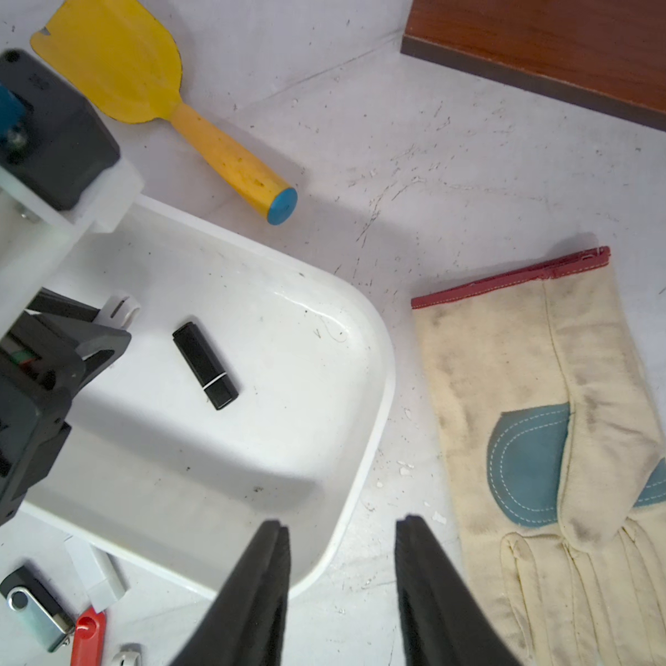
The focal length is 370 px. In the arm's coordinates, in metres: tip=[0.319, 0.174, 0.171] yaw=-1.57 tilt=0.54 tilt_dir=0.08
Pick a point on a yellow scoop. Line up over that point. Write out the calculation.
Yellow scoop: pixel (136, 62)
Spot straight below the gripper: (353, 430)
Gap right in the picture ≈ -0.149 m
Gap up in the picture ≈ 0.229 m
Picture right, in the arm's axes = (cos(yaw), sin(yaw)) = (cos(-1.57), sin(-1.57)) = (0.001, -1.000)
Picture up, in the arm's axes = (-sin(yaw), cos(yaw)) = (1.000, 0.001)
Move = gap right × picture right + gap up × picture up = -0.149 × (0.001, -1.000) + 0.229 × (1.000, 0.001) = (0.229, 0.149) m
Goal = tip + move = (0.319, 0.174) + (0.229, 0.149) = (0.548, 0.323) m
Length of the move = √(0.229² + 0.149²) = 0.273 m
Lined up to begin with (within 0.02 m)? 0.273 ≥ 0.02, so no
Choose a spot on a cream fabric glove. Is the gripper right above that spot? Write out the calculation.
Cream fabric glove: pixel (561, 404)
Spot straight below the gripper: (353, 430)
Gap right in the picture ≈ 0.132 m
Gap up in the picture ≈ 0.016 m
Picture right, in the arm's axes = (cos(yaw), sin(yaw)) = (cos(-1.57), sin(-1.57)) = (0.001, -1.000)
Picture up, in the arm's axes = (-sin(yaw), cos(yaw)) = (1.000, 0.001)
Move = gap right × picture right + gap up × picture up = 0.132 × (0.001, -1.000) + 0.016 × (1.000, 0.001) = (0.016, -0.132) m
Goal = tip + move = (0.319, 0.174) + (0.016, -0.132) = (0.335, 0.042) m
Length of the move = √(0.016² + (-0.132)²) = 0.133 m
Lined up (within 0.02 m)? 0.133 ≥ 0.02, so no
